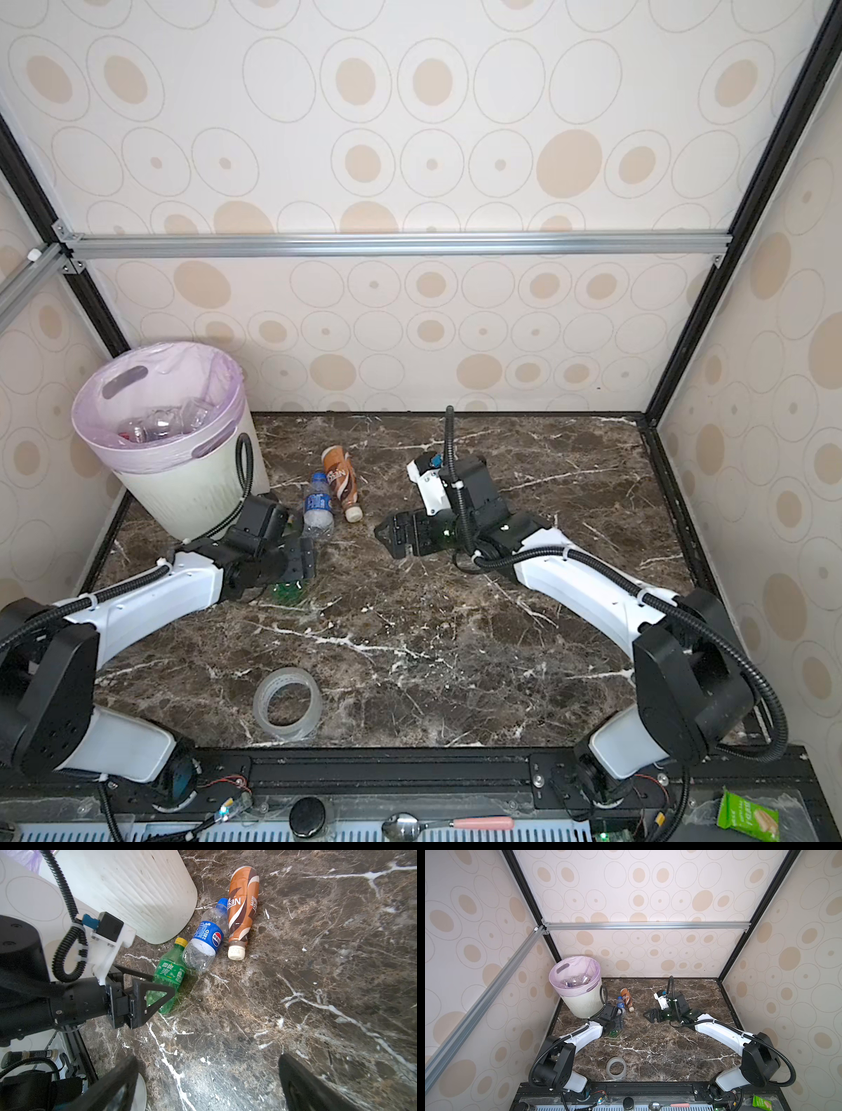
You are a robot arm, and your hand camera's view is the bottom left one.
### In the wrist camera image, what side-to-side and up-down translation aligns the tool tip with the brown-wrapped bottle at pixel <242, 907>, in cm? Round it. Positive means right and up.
7, 8

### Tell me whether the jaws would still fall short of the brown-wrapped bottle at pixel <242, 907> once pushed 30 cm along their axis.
nope

